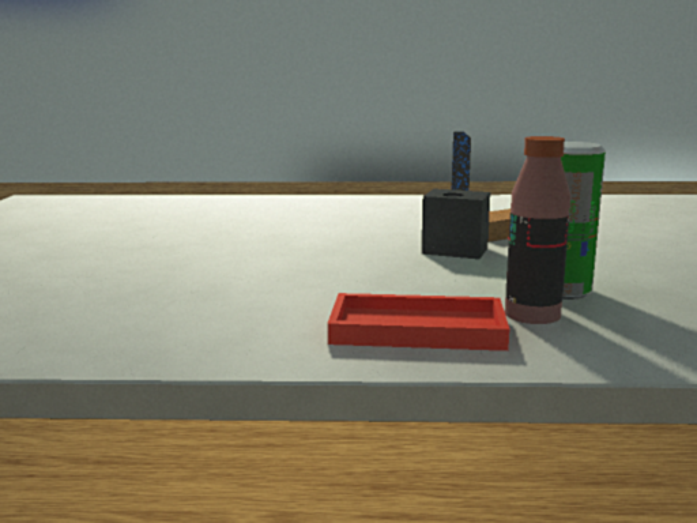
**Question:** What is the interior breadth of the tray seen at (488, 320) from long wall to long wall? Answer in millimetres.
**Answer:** About 59 mm.

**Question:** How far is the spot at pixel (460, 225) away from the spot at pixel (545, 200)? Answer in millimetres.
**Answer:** About 209 mm.

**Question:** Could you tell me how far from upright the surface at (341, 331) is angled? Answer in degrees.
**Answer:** About 1°.

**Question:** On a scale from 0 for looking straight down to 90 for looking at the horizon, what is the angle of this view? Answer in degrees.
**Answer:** About 74°.

